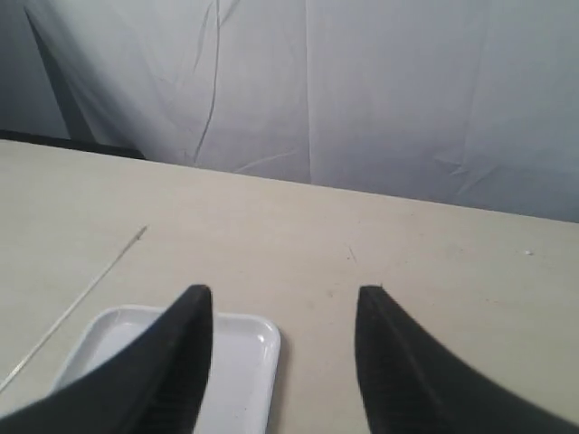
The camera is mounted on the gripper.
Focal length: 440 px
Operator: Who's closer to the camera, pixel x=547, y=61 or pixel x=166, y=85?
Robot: Pixel x=547, y=61
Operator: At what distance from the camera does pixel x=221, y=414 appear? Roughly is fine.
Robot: 15 inches
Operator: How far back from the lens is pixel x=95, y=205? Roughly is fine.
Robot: 26 inches
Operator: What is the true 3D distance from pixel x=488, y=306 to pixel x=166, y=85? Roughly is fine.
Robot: 25 inches
